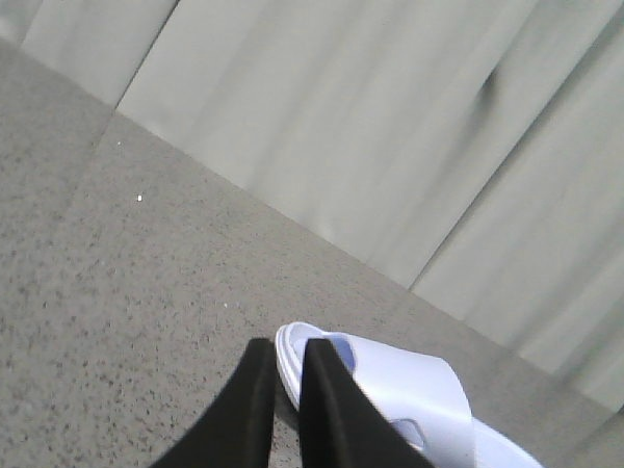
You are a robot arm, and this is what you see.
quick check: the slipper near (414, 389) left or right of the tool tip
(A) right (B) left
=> A
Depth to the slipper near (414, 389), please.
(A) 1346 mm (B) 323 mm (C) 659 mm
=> B
